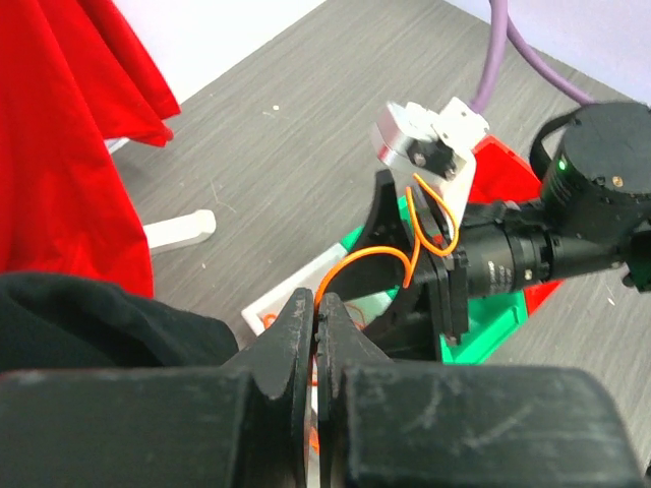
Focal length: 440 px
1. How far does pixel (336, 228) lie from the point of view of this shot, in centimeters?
Estimated at 54.2 centimeters.
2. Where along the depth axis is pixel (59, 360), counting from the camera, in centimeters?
It's about 15.5 centimeters away.
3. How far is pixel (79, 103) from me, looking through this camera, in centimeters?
Its depth is about 33.7 centimeters.
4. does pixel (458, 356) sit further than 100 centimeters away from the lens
No
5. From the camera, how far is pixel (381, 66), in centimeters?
68.6 centimeters from the camera.
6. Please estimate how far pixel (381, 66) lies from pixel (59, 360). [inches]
Just about 25.4 inches.
